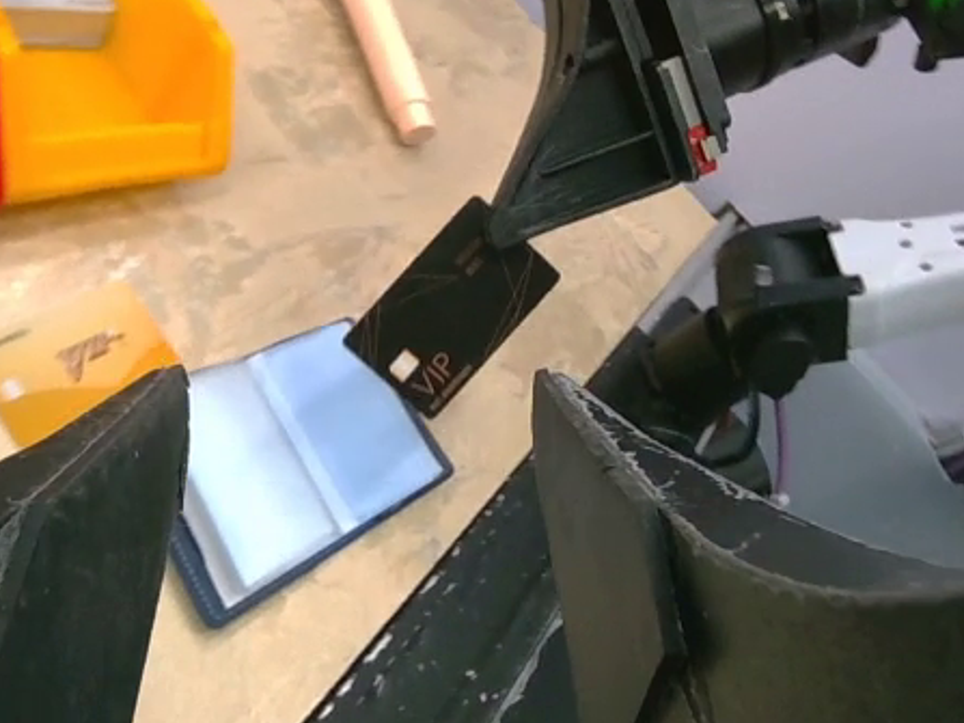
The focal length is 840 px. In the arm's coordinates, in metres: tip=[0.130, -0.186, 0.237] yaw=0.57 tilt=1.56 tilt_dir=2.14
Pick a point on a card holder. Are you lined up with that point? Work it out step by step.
Card holder: pixel (307, 449)
Where the gripper would land, going straight down: (50, 680)
Offset right in the picture ≈ 0.089 m
Offset up in the picture ≈ 0.111 m
Picture right, in the arm's axes = (cos(yaw), sin(yaw)) = (cos(0.57), sin(0.57)) = (0.842, 0.540)
Picture up, in the arm's axes = (-sin(yaw), cos(yaw)) = (-0.540, 0.842)
Move = offset right · picture right + offset up · picture up = 0.089 · (0.842, 0.540) + 0.111 · (-0.540, 0.842) = (0.015, 0.142) m
Goal = tip + move = (0.130, -0.186) + (0.015, 0.142) = (0.145, -0.044) m
Length of the move = √(0.015² + 0.142²) = 0.143 m
Lined up (within 0.02 m)? 0.143 ≥ 0.02, so no
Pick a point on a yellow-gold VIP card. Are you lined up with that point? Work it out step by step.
Yellow-gold VIP card: pixel (57, 367)
Where the gripper would land, going straight down: (50, 680)
Offset right in the picture ≈ -0.029 m
Offset up in the picture ≈ 0.121 m
Picture right, in the arm's axes = (cos(yaw), sin(yaw)) = (cos(0.57), sin(0.57)) = (0.842, 0.540)
Picture up, in the arm's axes = (-sin(yaw), cos(yaw)) = (-0.540, 0.842)
Move = offset right · picture right + offset up · picture up = -0.029 · (0.842, 0.540) + 0.121 · (-0.540, 0.842) = (-0.090, 0.086) m
Goal = tip + move = (0.130, -0.186) + (-0.090, 0.086) = (0.040, -0.100) m
Length of the move = √((-0.090)² + 0.086²) = 0.124 m
Lined up (within 0.02 m)? 0.124 ≥ 0.02, so no
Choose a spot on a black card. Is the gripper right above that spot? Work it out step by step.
Black card: pixel (464, 294)
Where the gripper would land, going straight down: (50, 680)
Offset right in the picture ≈ 0.109 m
Offset up in the picture ≈ 0.140 m
Picture right, in the arm's axes = (cos(yaw), sin(yaw)) = (cos(0.57), sin(0.57)) = (0.842, 0.540)
Picture up, in the arm's axes = (-sin(yaw), cos(yaw)) = (-0.540, 0.842)
Move = offset right · picture right + offset up · picture up = 0.109 · (0.842, 0.540) + 0.140 · (-0.540, 0.842) = (0.016, 0.177) m
Goal = tip + move = (0.130, -0.186) + (0.016, 0.177) = (0.146, -0.009) m
Length of the move = √(0.016² + 0.177²) = 0.178 m
Lined up (within 0.02 m)? 0.178 ≥ 0.02, so no
